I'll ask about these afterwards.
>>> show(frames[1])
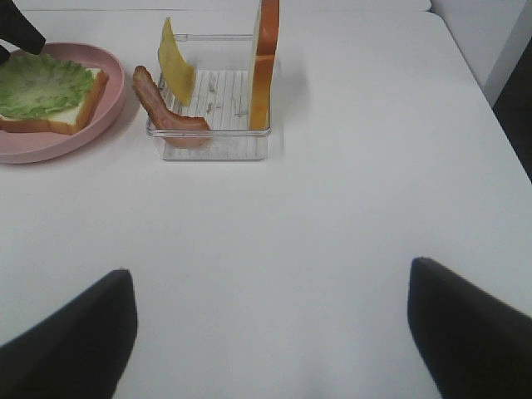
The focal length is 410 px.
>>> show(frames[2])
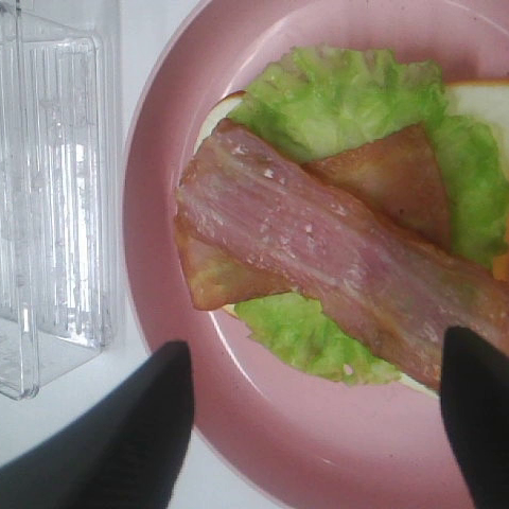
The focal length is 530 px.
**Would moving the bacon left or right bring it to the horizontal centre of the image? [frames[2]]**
left

